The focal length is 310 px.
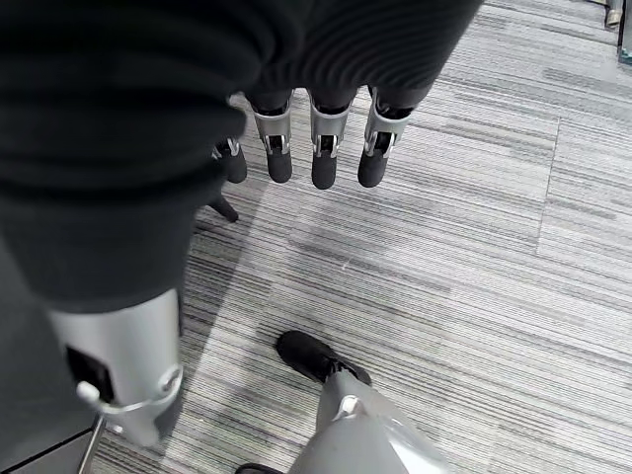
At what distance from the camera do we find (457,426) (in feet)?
1.752

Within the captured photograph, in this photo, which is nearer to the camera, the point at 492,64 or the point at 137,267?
the point at 137,267

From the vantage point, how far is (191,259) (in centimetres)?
65.0

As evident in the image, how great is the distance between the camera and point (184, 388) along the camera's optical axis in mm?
594

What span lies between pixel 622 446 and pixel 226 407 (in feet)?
2.239

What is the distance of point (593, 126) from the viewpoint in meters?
0.629

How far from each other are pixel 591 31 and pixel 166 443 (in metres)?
1.237

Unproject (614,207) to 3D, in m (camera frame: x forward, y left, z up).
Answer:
(0.590, -0.599, 0.083)

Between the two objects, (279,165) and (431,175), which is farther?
(431,175)

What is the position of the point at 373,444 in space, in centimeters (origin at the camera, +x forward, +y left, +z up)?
(21.7, -5.1, -13.5)

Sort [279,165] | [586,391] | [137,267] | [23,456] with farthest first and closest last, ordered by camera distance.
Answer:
[586,391]
[23,456]
[279,165]
[137,267]

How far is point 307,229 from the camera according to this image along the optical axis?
63.6 cm

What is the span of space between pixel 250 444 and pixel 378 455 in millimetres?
438

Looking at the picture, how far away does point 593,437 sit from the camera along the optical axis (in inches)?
20.16

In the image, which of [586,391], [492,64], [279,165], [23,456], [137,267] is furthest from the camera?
[492,64]

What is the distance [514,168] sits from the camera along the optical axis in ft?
2.047

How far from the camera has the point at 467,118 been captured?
65.7cm

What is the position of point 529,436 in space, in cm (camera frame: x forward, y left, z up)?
(52.1, -38.5, -31.2)

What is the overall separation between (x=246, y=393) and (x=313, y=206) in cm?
38.5

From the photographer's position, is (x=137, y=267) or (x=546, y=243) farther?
(x=546, y=243)

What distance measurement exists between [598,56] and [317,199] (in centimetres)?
69.0

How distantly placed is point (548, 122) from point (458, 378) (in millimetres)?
547

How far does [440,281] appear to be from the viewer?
1.930 ft
